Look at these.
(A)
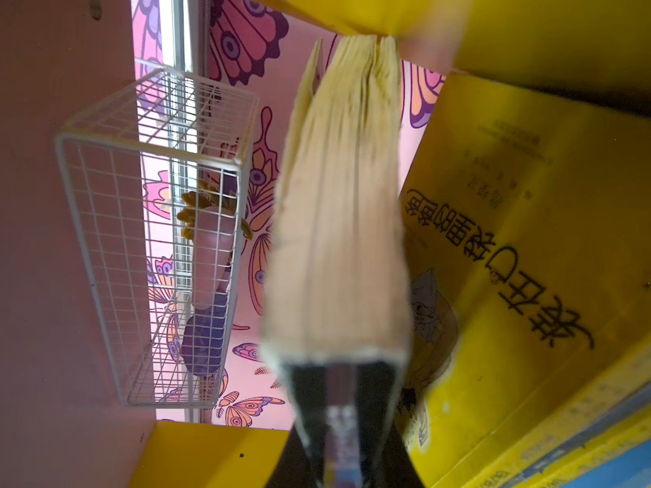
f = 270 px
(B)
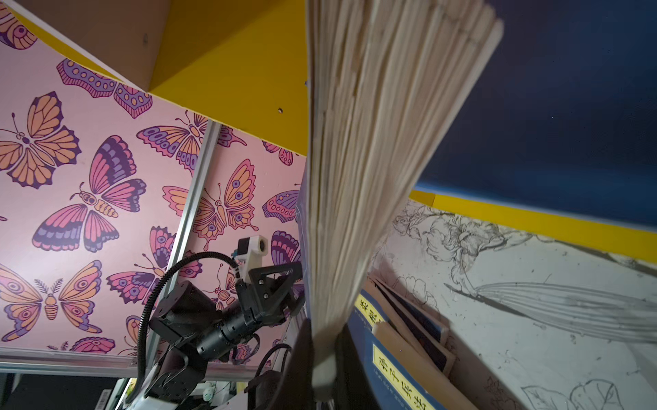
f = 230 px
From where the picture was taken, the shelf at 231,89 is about 251 mm away.
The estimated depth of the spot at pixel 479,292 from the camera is 277 mm.
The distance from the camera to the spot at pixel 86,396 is 696 mm.
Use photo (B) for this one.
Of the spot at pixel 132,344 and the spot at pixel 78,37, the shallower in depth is the spot at pixel 78,37.
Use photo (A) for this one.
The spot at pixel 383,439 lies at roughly 61 mm from the camera.
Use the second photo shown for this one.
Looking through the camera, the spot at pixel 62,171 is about 547 mm away.
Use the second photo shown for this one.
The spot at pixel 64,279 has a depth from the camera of 595 mm.
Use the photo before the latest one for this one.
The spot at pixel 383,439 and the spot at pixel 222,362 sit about 250 mm from each other.
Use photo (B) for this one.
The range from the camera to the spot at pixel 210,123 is 582 mm.
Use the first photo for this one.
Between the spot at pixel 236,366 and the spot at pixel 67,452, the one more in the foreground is the spot at pixel 67,452.
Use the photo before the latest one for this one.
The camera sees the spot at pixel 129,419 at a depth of 326 mm.
